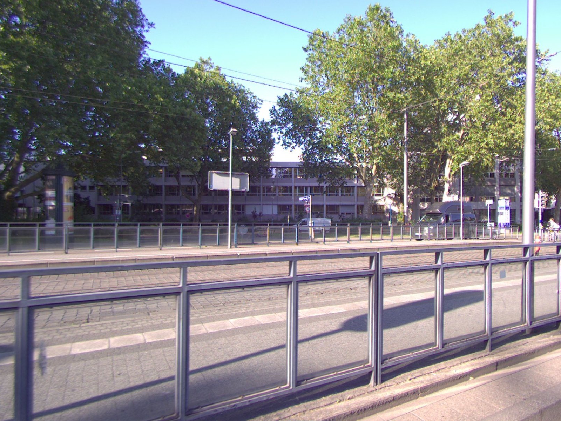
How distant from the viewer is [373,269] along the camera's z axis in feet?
31.7

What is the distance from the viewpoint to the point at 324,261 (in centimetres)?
1149

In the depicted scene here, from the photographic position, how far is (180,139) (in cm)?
2725

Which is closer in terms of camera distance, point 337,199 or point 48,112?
point 48,112

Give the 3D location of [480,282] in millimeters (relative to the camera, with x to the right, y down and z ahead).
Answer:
(3716, 1278, 6155)

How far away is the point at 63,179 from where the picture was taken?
22211 millimetres

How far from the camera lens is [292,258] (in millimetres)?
12098

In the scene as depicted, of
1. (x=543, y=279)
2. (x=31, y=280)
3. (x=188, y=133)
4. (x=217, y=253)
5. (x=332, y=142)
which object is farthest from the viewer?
(x=332, y=142)

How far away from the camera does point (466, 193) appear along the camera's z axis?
57387 millimetres

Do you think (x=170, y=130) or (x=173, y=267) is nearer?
(x=173, y=267)

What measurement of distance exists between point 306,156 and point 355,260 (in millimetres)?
25287

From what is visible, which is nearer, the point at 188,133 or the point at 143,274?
the point at 143,274

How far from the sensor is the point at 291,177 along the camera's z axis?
60.0 metres

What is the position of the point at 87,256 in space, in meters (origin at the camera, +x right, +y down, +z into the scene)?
(-5.22, 1.21, 9.78)

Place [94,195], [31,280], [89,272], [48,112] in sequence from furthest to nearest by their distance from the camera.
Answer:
[94,195] > [48,112] > [89,272] > [31,280]

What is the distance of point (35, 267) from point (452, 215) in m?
23.1

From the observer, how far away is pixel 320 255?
41.7 feet

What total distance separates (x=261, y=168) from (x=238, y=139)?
31.9 feet

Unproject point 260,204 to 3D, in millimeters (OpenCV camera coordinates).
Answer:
(-3380, -927, 60008)

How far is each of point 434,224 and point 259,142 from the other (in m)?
36.4

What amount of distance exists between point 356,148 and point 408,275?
23.9 metres

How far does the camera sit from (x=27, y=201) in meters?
59.9

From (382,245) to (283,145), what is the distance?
2434 cm
